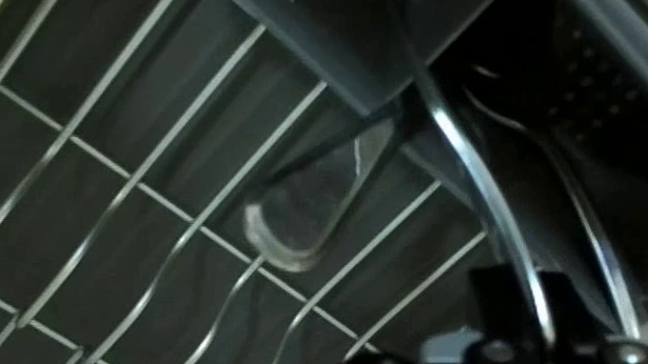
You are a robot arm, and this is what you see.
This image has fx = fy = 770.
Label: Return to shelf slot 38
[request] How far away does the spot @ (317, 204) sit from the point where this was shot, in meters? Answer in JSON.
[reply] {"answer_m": 0.321}
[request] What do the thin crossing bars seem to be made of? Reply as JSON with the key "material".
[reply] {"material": "metal"}
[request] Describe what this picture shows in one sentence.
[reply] A dim close-up shows a wire rack over a dark surface, with a rounded dark-edged object, a grey angled piece and shiny curved rods.
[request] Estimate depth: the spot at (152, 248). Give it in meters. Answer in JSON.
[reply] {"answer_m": 0.334}
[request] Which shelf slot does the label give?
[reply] Slot 38
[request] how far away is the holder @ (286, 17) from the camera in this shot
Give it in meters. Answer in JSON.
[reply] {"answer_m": 0.181}
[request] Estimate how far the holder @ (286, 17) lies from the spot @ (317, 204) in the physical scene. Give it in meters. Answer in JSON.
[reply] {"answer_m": 0.148}
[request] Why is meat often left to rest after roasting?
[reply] Resting helps the meat keep its juices when it is cut.
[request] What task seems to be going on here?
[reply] Possibly handling items at a rack
